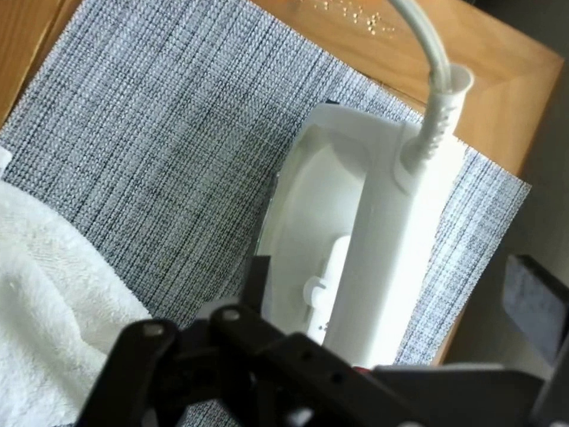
### Are the camera and point (491, 110) separated by more than 20 cm?
Yes

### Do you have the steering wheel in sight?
No

### Order the handle at (382, 249) and point (194, 64) by distance to the camera: which is closest? Use a full sentence. Answer "NOT_FOUND" if you can't see it.
Between the handle at (382, 249) and point (194, 64), the lens is nearest to the handle at (382, 249).

